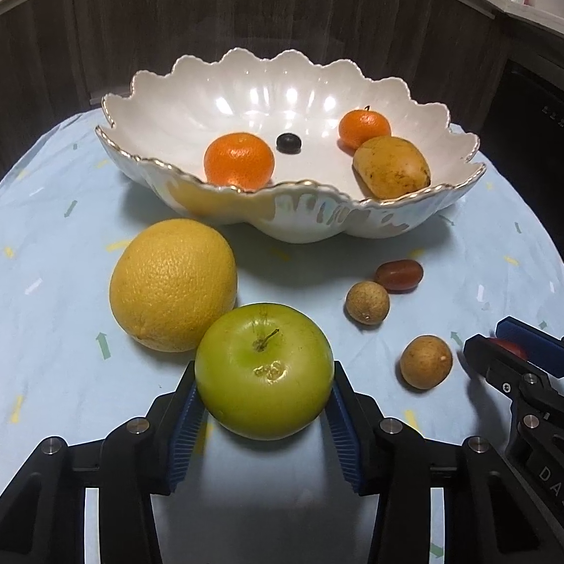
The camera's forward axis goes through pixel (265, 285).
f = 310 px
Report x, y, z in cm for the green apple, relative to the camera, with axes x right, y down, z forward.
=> 0.0, 2.0, 8.9
